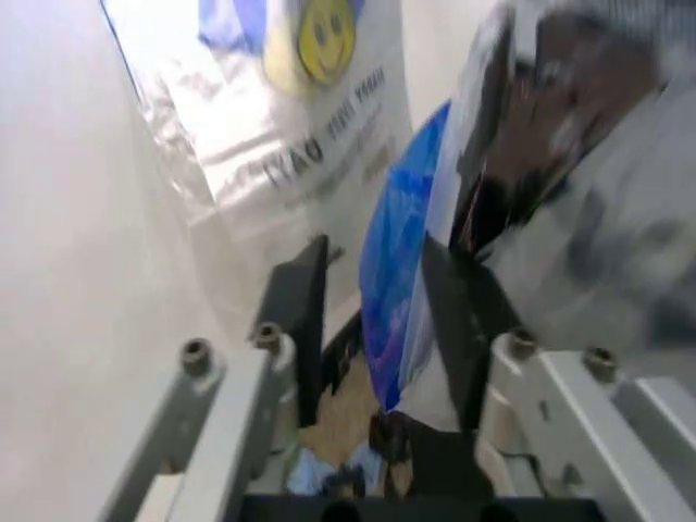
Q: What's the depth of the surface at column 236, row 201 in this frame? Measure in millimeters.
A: 306 millimeters
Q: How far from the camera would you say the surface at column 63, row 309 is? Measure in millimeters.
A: 290 millimeters
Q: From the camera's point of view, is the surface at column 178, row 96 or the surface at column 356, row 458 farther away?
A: the surface at column 356, row 458
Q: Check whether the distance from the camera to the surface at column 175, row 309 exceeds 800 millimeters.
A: no
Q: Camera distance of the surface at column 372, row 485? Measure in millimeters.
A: 450 millimeters
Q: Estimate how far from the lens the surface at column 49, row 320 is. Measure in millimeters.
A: 285 millimeters
